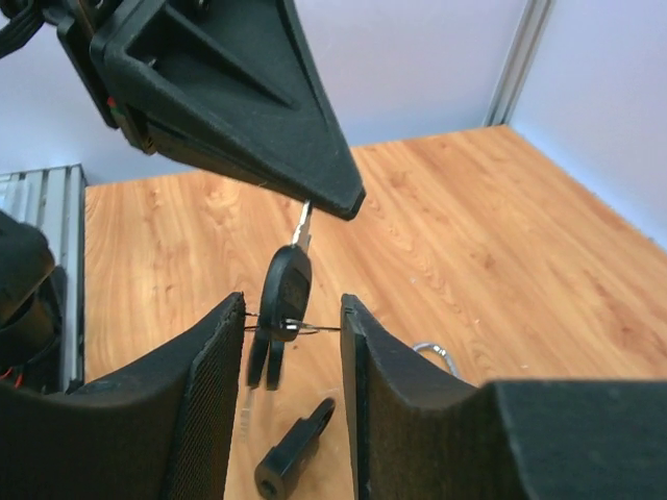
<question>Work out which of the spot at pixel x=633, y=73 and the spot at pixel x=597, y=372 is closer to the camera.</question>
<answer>the spot at pixel x=597, y=372</answer>
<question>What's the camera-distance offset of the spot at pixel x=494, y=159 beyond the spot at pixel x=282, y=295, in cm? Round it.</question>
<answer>61 cm</answer>
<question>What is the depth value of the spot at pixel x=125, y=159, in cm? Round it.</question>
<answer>65 cm</answer>
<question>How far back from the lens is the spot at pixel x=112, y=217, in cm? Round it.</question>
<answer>56 cm</answer>
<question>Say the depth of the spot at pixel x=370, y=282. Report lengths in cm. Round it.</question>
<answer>52 cm</answer>
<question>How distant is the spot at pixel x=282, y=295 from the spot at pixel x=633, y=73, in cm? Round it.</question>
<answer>70 cm</answer>
